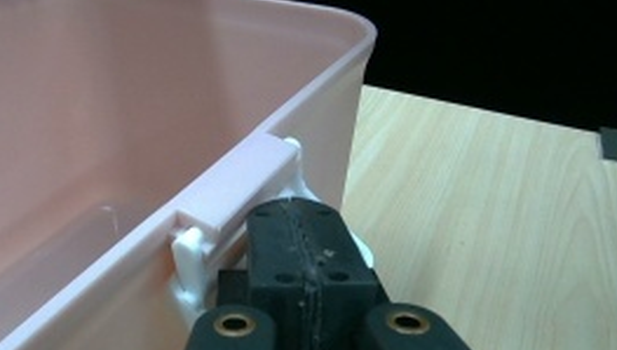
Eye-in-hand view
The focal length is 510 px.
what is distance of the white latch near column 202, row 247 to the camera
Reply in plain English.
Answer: I'd estimate 7.6 centimetres.
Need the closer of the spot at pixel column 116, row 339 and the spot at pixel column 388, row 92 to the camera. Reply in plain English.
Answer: That's the spot at pixel column 116, row 339.
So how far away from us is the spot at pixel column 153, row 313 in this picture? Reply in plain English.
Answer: 8.1 centimetres, roughly.
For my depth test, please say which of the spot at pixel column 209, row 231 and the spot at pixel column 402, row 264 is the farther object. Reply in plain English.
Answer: I'd go with the spot at pixel column 402, row 264.
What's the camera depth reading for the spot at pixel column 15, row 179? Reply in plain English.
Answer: Roughly 23.1 centimetres.
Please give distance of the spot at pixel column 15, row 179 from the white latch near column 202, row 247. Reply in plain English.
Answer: About 19.9 centimetres, straight-line.
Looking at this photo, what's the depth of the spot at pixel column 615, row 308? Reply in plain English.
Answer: The depth is 25.8 centimetres.
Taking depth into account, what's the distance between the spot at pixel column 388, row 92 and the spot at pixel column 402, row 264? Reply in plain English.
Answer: I get 20.8 centimetres.
